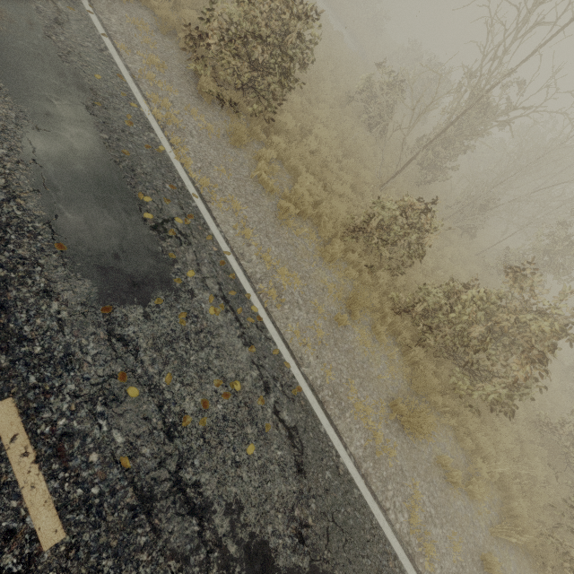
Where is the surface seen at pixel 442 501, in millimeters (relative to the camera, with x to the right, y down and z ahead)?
(3274, 4520, 6039)

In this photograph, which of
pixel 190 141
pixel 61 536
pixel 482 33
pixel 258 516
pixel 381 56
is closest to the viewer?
pixel 61 536

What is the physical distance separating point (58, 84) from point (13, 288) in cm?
427

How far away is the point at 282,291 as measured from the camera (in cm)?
623

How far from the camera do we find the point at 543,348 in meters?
6.50

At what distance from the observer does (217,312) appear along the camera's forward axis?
4.93m

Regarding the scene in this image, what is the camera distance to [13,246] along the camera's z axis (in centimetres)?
370

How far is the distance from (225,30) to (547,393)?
55.4 feet

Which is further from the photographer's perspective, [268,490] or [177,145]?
[177,145]

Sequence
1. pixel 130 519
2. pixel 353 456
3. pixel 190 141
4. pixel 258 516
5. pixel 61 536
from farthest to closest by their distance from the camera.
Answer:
pixel 190 141 → pixel 353 456 → pixel 258 516 → pixel 130 519 → pixel 61 536

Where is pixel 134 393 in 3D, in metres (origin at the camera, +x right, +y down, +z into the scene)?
(-1.96, 1.36, 3.67)

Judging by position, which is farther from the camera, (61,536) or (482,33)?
(482,33)

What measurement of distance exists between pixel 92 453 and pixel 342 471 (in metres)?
3.77

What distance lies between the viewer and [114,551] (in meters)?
2.94

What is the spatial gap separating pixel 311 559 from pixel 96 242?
215 inches

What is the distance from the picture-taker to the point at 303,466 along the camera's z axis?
4523 millimetres

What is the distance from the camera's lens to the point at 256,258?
20.7 feet

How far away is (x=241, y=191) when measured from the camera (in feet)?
23.4

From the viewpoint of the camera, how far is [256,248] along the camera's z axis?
6.50m

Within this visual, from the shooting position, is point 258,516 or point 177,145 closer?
point 258,516

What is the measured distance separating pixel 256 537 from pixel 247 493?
0.49 meters

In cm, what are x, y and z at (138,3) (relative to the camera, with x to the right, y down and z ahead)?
(-443, -848, 857)
